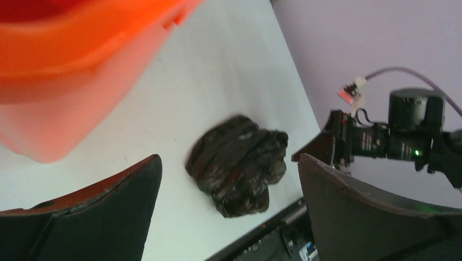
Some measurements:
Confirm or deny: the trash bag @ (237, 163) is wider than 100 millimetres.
yes
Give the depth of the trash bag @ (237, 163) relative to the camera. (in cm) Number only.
49.6
